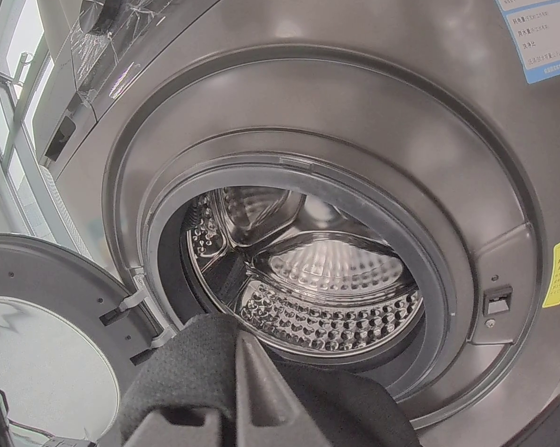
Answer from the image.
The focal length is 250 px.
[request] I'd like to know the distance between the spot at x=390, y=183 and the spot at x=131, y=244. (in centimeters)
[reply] 29
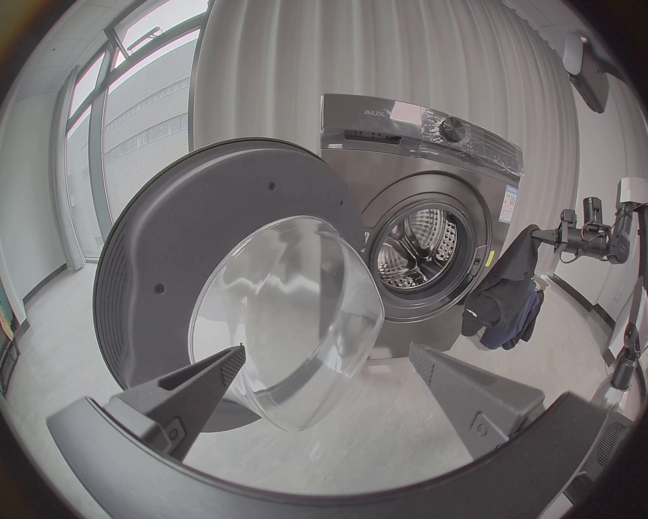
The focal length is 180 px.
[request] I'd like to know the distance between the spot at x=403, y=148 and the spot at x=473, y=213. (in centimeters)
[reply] 27
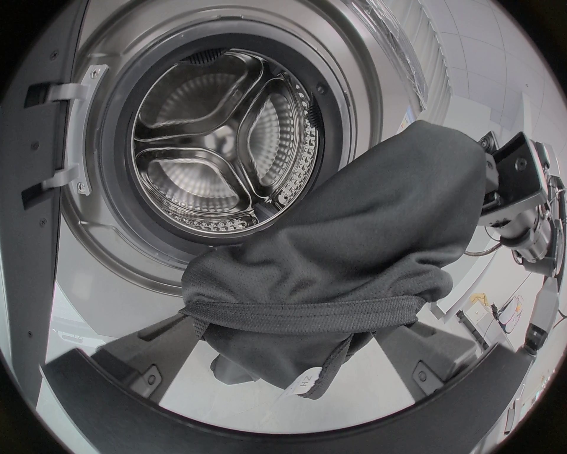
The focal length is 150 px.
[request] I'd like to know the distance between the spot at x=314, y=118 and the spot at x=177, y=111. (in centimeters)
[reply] 33
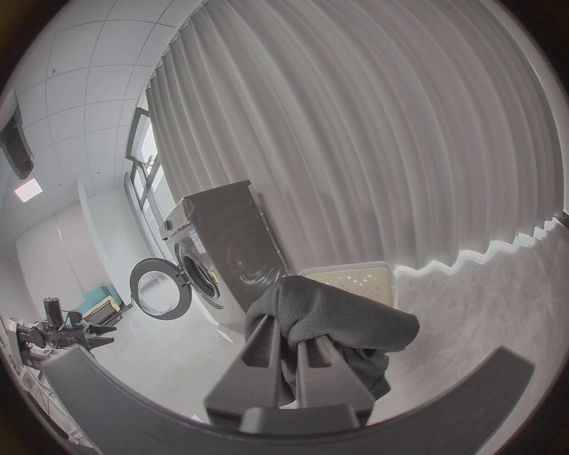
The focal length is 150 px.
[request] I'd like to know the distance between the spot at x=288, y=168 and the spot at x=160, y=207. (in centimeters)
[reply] 303
